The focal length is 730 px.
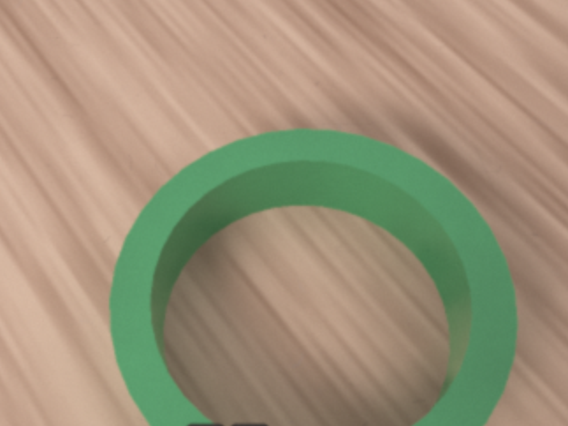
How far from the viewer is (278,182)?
202 mm

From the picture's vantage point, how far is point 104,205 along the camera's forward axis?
214 millimetres

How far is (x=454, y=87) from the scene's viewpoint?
0.775 feet

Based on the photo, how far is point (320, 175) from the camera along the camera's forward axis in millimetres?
200

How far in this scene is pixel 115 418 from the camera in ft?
0.602

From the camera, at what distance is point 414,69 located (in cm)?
24.0

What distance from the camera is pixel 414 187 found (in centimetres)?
19.0
